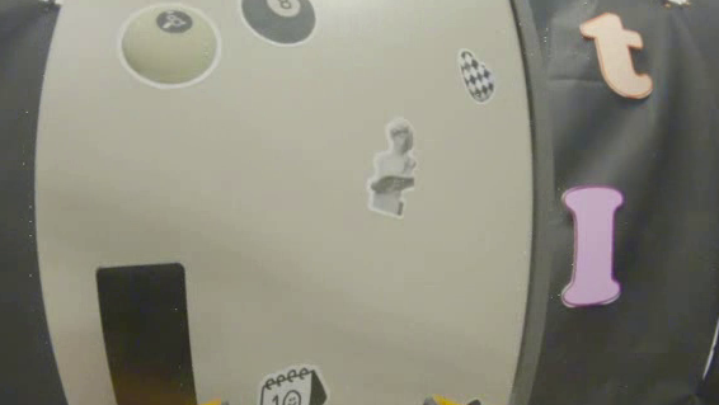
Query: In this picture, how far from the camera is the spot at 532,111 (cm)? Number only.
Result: 37.7
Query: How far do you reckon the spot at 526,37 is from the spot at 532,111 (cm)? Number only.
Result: 9.5
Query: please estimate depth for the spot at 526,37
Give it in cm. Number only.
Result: 37.4
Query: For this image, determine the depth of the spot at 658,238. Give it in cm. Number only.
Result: 81.5
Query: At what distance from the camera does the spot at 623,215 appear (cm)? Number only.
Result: 84.4
